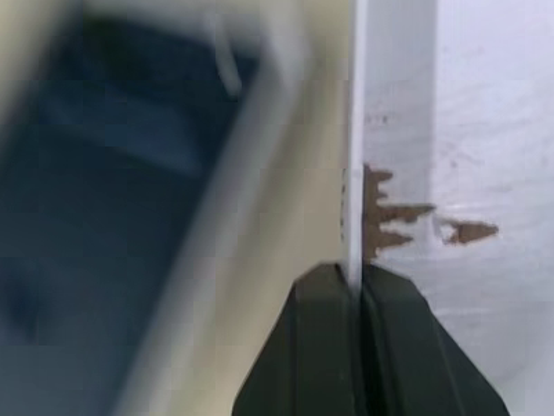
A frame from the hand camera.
Measured in 3D, the distance from pixel (536, 260) to pixel (500, 415) is 5.9 cm.
Measured from the camera, pixel (529, 227) is 11.4 cm away.
Measured from the camera, pixel (470, 369) is 6.7 cm away.
Checking pixel (546, 242) against pixel (500, 415), the one with less depth is pixel (500, 415).
